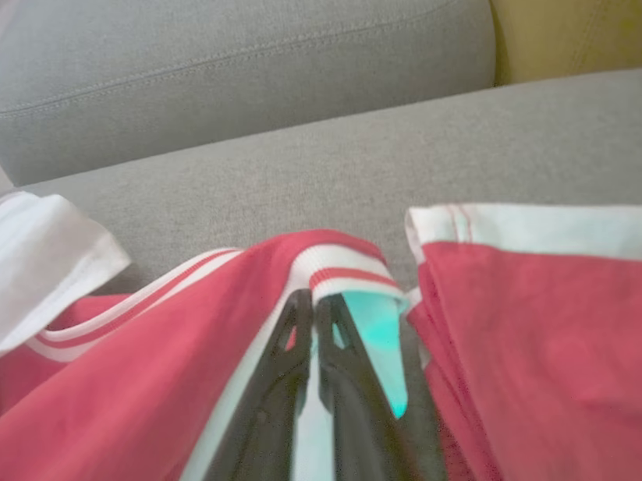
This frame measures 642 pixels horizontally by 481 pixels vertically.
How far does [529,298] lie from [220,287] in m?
0.09

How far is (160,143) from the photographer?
0.39 metres

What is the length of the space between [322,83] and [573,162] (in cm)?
23.6

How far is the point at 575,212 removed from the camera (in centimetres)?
12.4

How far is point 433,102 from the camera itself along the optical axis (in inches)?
9.86

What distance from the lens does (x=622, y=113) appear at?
0.21 meters

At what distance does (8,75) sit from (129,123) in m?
0.14

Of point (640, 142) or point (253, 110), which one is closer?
point (640, 142)

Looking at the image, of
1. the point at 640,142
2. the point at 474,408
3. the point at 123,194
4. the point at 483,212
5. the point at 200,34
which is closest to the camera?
the point at 474,408

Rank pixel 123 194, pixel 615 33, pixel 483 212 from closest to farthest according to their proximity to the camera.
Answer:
1. pixel 483 212
2. pixel 123 194
3. pixel 615 33

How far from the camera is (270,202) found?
20.4cm

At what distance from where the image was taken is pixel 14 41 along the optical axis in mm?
408

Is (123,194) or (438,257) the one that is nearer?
(438,257)

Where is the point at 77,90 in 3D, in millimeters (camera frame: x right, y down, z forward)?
(-235, -146, 370)

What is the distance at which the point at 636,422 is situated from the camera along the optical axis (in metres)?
0.09

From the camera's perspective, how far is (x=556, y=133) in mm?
208

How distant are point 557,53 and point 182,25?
1.101 ft

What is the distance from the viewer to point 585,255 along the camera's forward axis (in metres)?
0.12

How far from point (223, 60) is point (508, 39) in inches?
10.75

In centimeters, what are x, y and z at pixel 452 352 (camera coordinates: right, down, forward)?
(3.4, 2.9, 9.8)

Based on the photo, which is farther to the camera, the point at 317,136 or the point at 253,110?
the point at 253,110

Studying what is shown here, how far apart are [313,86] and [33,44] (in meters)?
0.30

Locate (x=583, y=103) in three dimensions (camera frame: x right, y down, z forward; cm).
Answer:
(14.9, -7.8, 22.4)
